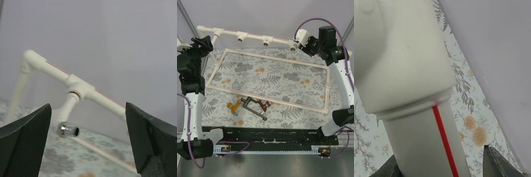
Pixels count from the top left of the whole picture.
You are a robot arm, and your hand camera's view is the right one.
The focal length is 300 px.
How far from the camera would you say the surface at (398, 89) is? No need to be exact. Maybe 94 mm.
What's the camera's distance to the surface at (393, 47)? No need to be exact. That's 92 mm.
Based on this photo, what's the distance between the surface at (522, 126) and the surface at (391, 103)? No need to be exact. I get 581 mm.
